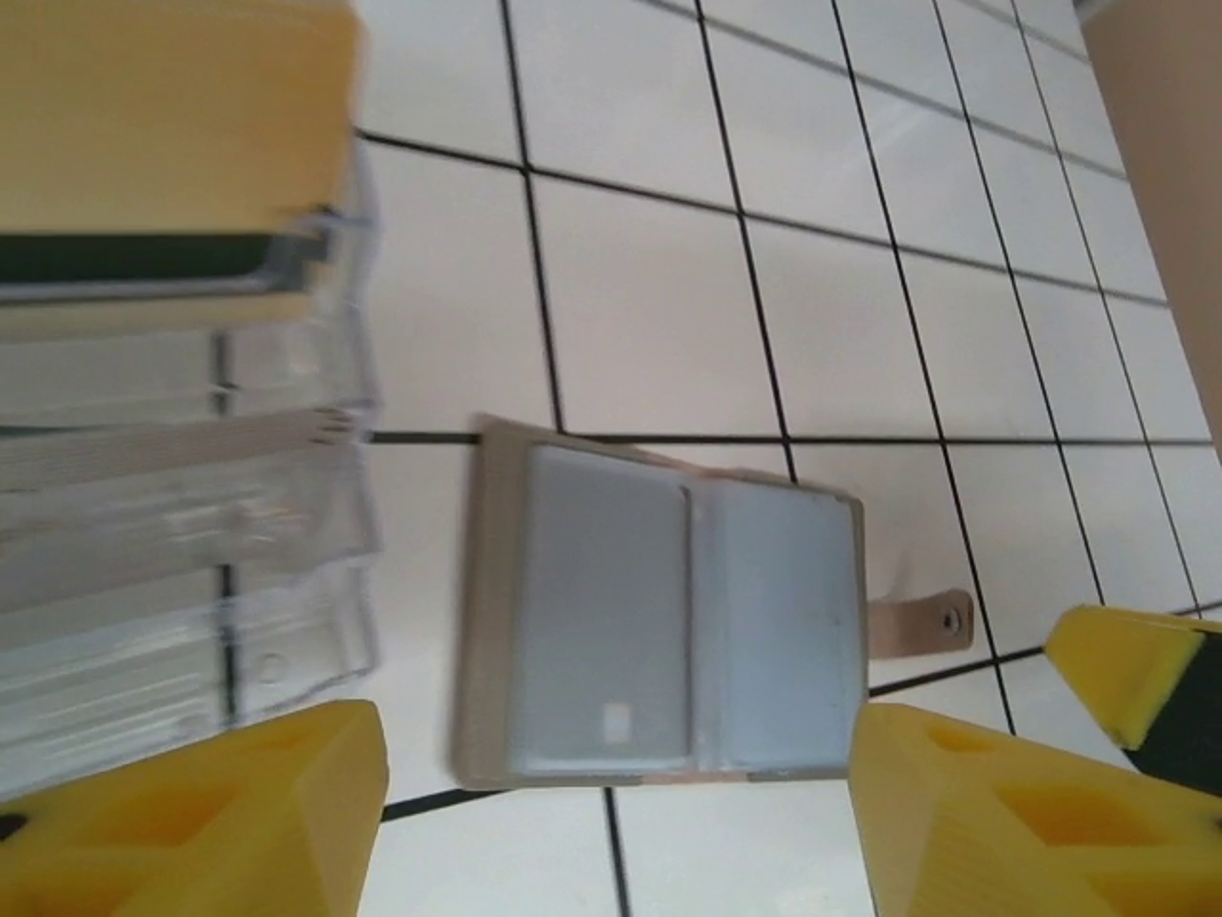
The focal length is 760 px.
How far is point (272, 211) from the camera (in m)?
0.12
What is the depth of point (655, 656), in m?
0.23
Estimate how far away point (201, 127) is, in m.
0.11
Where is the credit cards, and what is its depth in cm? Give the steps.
Location: (659, 631)
Opposite edges: (657, 782), (680, 464)
Size in the image = sqrt((680 - 657)**2 + (782 - 464)**2) = 319 px
True size ~ 10.0 cm
Distance = focal length * true size / size in the image = 760 * 10.0 / 319 = 23.8 cm
